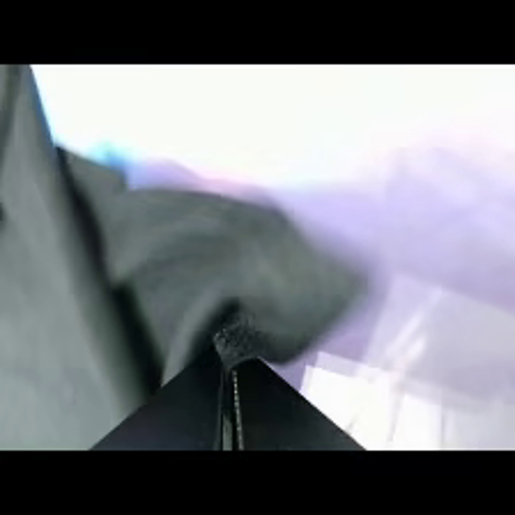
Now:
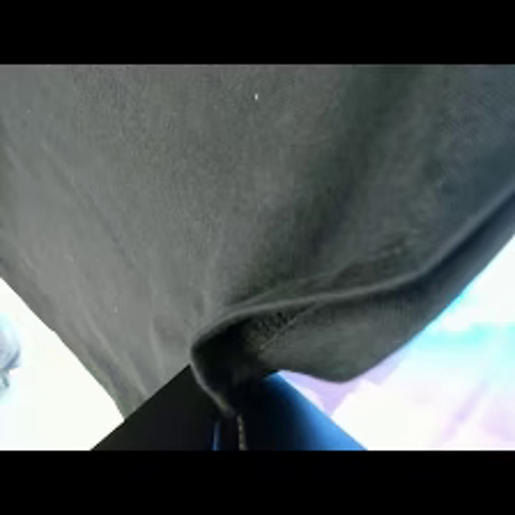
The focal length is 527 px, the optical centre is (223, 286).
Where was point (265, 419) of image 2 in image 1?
on the gripper
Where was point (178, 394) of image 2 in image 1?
on the gripper
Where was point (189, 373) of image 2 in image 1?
on the gripper
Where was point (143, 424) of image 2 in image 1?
on the gripper
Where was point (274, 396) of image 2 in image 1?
on the gripper
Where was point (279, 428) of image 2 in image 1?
on the gripper
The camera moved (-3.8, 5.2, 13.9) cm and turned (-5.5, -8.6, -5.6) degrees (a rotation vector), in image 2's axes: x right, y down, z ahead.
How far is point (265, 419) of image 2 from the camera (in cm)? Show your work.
Same point in image 1: it moves with the camera, so can't triangulate
Estimated depth: about 11.3 cm
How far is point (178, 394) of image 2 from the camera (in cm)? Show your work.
Same point in image 1: it moves with the camera, so can't triangulate
Estimated depth: about 12.3 cm
